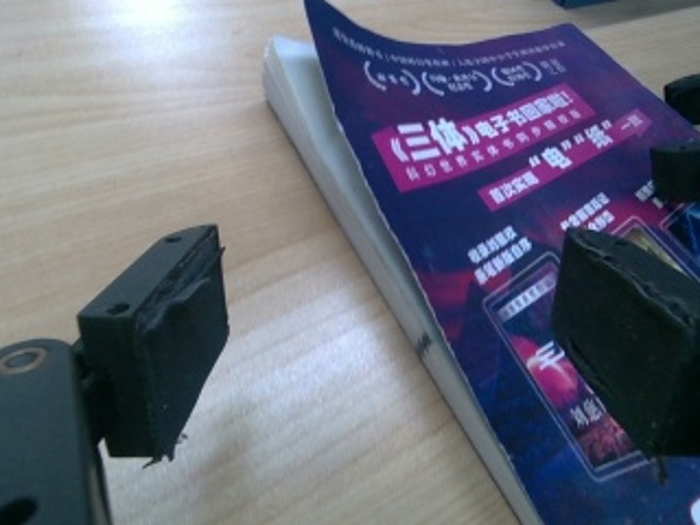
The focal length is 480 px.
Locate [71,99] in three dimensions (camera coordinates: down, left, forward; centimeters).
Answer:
(-6.4, 11.0, 18.8)

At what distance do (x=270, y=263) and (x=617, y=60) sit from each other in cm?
23.8

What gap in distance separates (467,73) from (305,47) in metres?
0.079

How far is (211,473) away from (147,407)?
0.059 meters

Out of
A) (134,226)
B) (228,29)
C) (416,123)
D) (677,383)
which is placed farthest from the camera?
(228,29)

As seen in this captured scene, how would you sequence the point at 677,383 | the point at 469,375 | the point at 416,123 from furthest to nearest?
the point at 416,123
the point at 469,375
the point at 677,383

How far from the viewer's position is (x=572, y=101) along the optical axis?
0.726 feet

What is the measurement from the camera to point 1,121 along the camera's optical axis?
177 millimetres

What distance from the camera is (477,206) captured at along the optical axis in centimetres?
17.0

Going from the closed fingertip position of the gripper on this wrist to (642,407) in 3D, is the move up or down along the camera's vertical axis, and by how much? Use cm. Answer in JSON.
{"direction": "down", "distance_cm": 2.9}

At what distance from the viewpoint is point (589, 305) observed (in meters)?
0.091

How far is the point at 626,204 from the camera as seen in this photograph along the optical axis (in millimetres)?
187

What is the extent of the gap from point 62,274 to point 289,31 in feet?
0.517

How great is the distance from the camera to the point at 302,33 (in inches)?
9.26

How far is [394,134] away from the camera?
0.173m

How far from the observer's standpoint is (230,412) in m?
0.131

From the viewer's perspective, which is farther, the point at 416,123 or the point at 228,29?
the point at 228,29

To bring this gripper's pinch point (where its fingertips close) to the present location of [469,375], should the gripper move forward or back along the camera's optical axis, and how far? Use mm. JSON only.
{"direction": "forward", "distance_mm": 27}

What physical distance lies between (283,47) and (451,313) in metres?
0.121

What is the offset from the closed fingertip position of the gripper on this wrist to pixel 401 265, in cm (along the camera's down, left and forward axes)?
(0.6, -0.9, 4.2)

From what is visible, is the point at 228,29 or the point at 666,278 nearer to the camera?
the point at 666,278

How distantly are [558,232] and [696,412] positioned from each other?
11.0 cm

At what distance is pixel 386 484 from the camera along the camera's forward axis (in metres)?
0.126

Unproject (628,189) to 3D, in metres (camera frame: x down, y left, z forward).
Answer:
(-0.030, -0.115, 0.192)

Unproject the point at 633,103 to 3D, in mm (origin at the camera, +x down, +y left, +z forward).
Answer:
(-77, -138, 226)

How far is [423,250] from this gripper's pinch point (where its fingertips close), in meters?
0.044

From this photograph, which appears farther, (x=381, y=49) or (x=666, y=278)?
(x=381, y=49)
